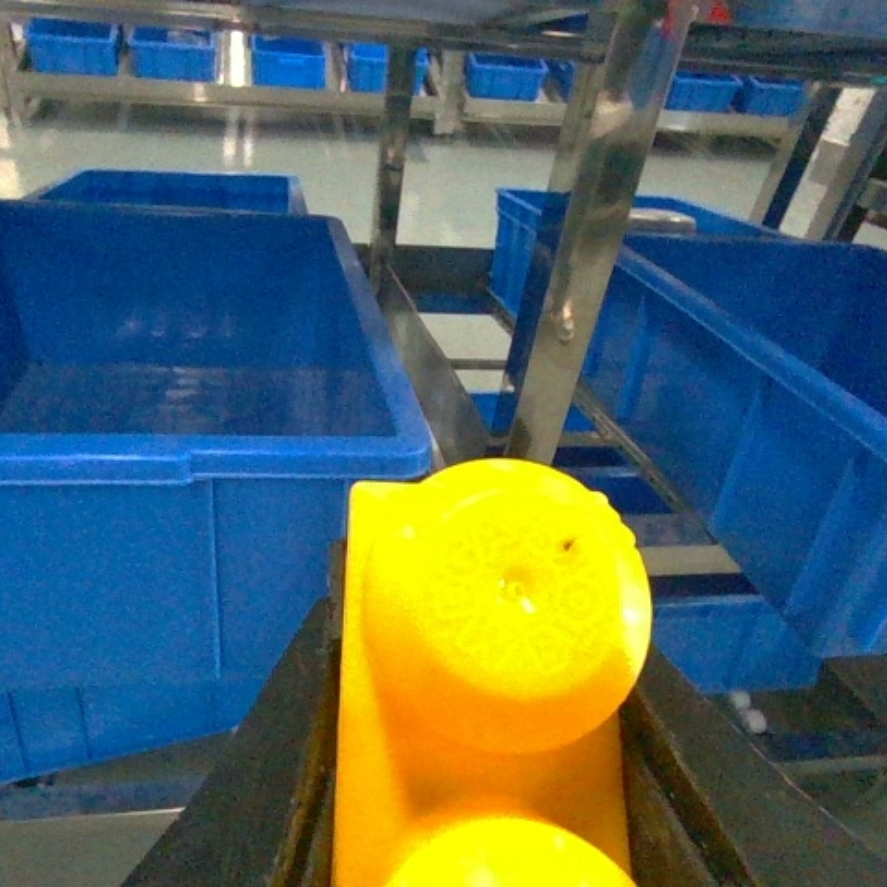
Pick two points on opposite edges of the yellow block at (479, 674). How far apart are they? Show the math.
Actual span ≈ 2.9 cm
Opposite edges: (342, 670), (634, 680)
Span in pixels = √((634 − 342)² + (680 − 670)²) = 292 px
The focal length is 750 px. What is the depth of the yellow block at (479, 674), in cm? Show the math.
Depth = focal length × actual span / span in pixels = 750 × 2.9 / 292 = 7.4 cm
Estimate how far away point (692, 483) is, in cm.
65.2
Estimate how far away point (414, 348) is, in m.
0.894
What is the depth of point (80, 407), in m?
0.733
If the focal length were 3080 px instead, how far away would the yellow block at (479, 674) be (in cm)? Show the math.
Depth = focal length × actual span / span in pixels = 3080 × 2.9 / 292 = 30.6 cm
